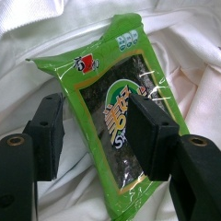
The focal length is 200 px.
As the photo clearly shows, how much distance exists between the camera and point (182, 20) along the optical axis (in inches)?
8.54

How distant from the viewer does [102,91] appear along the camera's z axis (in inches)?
5.95

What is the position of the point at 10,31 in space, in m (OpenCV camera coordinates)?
(-0.055, -0.044, 0.103)

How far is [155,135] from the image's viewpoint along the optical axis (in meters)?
0.09

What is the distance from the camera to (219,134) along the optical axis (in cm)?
21.8

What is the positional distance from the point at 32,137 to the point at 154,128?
50 millimetres

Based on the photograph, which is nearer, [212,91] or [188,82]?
[212,91]

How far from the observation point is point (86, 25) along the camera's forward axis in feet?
0.56

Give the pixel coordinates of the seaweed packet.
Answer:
(122, 114)

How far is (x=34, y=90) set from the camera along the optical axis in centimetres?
17.8

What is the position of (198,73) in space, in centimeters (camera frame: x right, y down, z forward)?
(9.6, -4.1, 23.7)

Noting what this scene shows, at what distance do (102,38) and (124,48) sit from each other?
2.1cm

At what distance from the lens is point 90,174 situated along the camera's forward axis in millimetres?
174

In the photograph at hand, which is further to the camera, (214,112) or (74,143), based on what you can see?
(214,112)

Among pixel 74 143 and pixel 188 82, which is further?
pixel 188 82

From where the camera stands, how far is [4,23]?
0.318 ft

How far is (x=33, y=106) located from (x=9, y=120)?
0.03 metres

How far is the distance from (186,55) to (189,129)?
0.266ft
